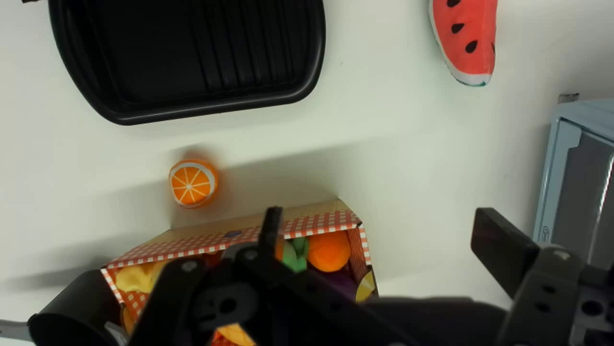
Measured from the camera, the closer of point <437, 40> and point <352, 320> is point <352, 320>.
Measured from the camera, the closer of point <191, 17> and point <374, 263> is point <191, 17>.
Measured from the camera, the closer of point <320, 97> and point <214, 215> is point <320, 97>.
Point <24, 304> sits fifty-one centimetres from the camera.
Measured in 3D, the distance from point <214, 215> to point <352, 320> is thirty-eight centimetres.
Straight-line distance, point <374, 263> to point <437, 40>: twenty-eight centimetres.
